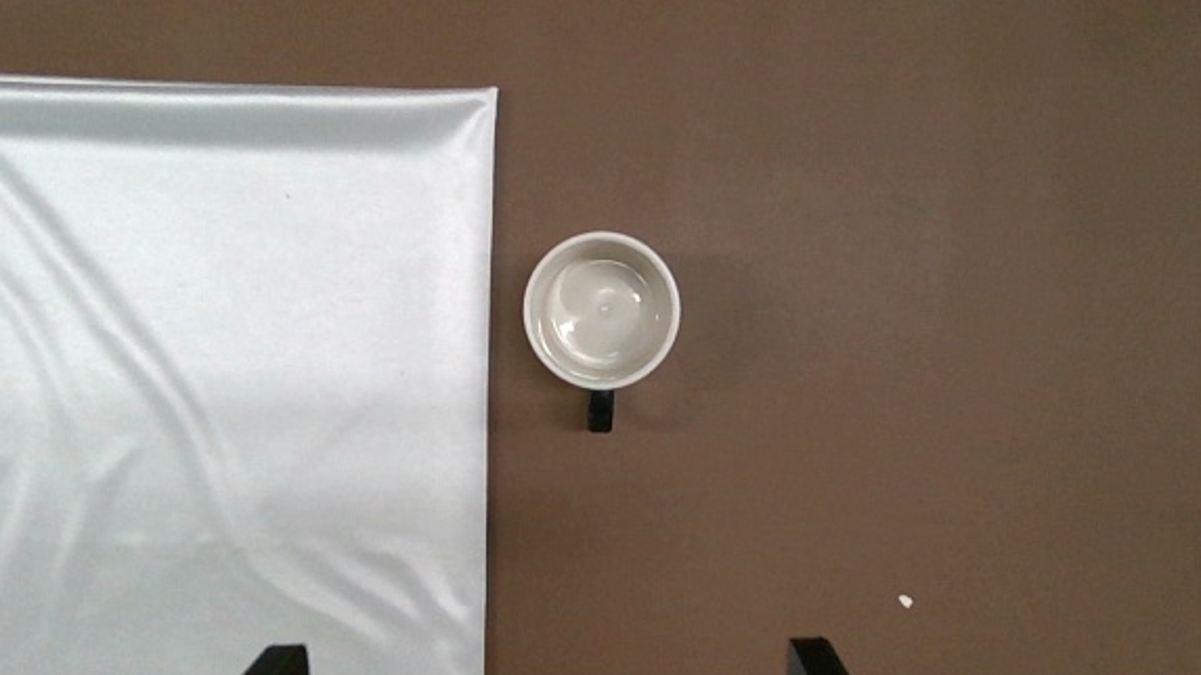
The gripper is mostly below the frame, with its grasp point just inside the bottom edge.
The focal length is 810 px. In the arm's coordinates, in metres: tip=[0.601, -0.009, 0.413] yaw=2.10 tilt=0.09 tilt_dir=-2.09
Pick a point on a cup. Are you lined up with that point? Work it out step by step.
Cup: at (602, 296)
Spot straight below the gripper: (608, 430)
Gap right in the picture ≈ -0.005 m
Gap up in the picture ≈ 0.089 m
Picture right, in the arm's axes = (cos(yaw), sin(yaw)) = (cos(2.10), sin(2.10)) = (-0.505, 0.863)
Picture up, in the arm's axes = (-sin(yaw), cos(yaw)) = (-0.863, -0.505)
Move = gap right * picture right + gap up * picture up = -0.005 * (-0.505, 0.863) + 0.089 * (-0.863, -0.505) = (-0.074, -0.049) m
New position = tip + move = (0.601, -0.009) + (-0.074, -0.049) = (0.527, -0.058) m
Length of the move = sqrt((-0.074)^2 + (-0.049)^2) = 0.089 m
Lined up (within 0.02 m)? 0.089 >= 0.02, so no
